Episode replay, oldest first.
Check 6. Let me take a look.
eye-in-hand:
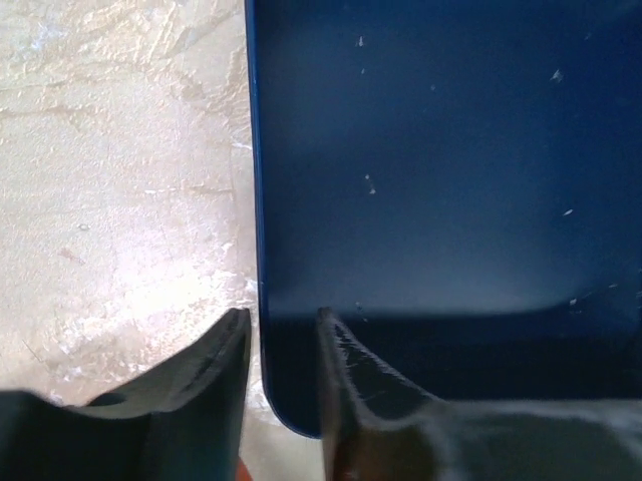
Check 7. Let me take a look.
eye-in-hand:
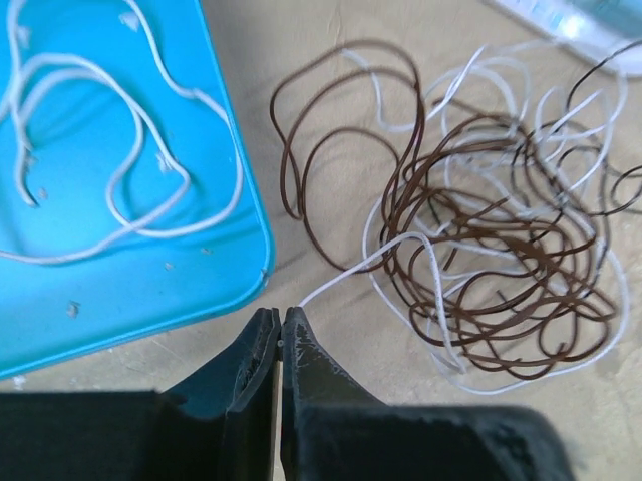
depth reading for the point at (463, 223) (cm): 21.0
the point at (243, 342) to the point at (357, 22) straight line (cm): 18.5
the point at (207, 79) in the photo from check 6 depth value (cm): 18.9
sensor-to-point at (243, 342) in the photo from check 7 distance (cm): 10.6
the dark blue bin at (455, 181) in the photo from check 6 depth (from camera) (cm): 20.2
